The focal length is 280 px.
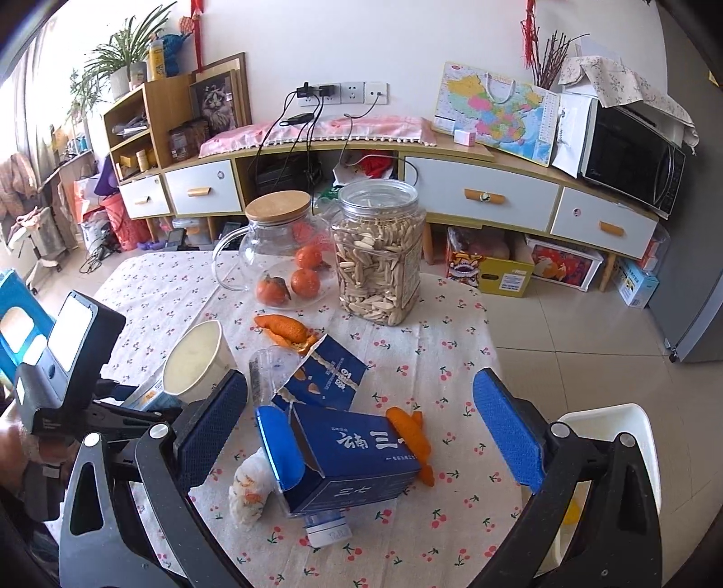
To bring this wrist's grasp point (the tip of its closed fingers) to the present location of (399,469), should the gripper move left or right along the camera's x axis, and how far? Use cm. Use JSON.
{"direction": "right", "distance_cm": 2.5}

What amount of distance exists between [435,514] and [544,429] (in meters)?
0.183

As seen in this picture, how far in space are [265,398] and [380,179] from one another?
256 millimetres

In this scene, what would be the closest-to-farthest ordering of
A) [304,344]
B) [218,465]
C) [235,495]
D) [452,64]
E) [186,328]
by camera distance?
1. [235,495]
2. [218,465]
3. [304,344]
4. [186,328]
5. [452,64]

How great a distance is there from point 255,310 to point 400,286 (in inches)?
7.82

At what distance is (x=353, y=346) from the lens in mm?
314

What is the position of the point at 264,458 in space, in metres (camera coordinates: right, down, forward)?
(-0.082, 0.137, 0.196)

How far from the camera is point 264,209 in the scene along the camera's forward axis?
31.0 cm

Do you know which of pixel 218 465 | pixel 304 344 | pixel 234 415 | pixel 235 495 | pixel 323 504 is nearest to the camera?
pixel 234 415

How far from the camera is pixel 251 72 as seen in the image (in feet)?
2.579

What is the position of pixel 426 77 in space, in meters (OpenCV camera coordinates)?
(0.223, -0.753, 0.728)

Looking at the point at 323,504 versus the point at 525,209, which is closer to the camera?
the point at 323,504

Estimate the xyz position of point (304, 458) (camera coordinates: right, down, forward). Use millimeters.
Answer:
(-29, 83, 122)

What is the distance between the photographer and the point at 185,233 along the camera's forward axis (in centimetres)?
101.3

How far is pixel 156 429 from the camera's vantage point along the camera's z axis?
0.204 ft

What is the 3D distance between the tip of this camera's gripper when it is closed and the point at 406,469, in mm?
104

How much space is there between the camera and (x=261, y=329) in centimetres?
33.6

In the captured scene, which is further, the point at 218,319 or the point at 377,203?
the point at 218,319

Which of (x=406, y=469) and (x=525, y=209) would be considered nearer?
(x=406, y=469)

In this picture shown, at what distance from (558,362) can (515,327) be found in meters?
0.173

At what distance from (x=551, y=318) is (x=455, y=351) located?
665 mm

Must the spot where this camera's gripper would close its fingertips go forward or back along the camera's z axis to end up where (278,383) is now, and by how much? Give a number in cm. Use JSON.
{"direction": "forward", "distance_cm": 8.5}

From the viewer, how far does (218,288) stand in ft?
1.283

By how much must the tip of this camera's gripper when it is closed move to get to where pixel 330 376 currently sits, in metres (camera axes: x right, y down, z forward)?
(-0.029, 0.035, 0.108)

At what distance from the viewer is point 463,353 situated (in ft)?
1.000

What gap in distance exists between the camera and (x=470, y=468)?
20.5cm

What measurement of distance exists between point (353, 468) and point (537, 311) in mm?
847
